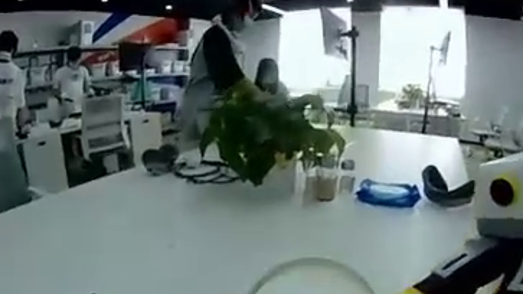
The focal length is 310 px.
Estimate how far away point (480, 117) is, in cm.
476.4
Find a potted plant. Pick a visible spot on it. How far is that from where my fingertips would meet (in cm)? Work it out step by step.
Where the fingertips would meet: at (301, 276), depth ≈ 12.4 cm
Potted plant: at (260, 136), depth ≈ 73.2 cm
Ahead = object depth - fingertip depth = 73.2 - 12.4 = 60.8 cm
Right of the fingertips ≈ -11.3 cm
Down from the fingertips ≈ -10.3 cm
Total distance = √(ahead² + right² + down²) = √(60.8² + (-11.3)² + (-10.3)²) = 62.7 cm
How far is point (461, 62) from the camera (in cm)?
482.1
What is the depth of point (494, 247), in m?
0.211
